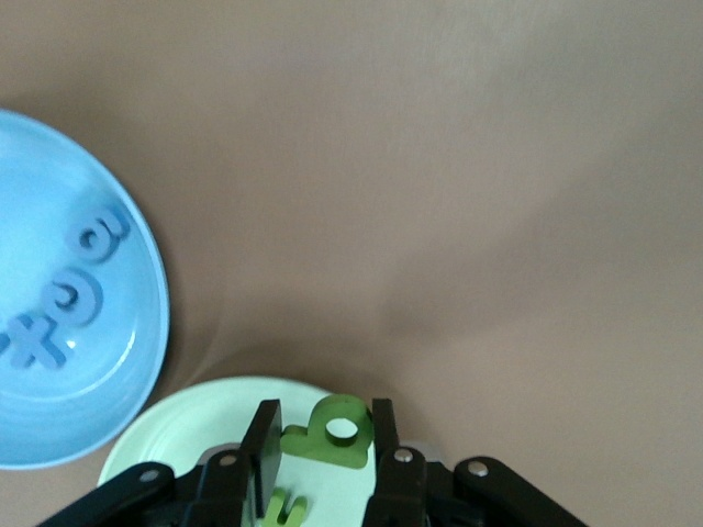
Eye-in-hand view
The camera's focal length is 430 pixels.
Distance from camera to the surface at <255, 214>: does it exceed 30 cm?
No

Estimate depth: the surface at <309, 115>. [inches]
About 9.0 in

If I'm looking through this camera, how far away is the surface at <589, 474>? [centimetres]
About 25.1 cm

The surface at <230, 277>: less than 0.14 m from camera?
No

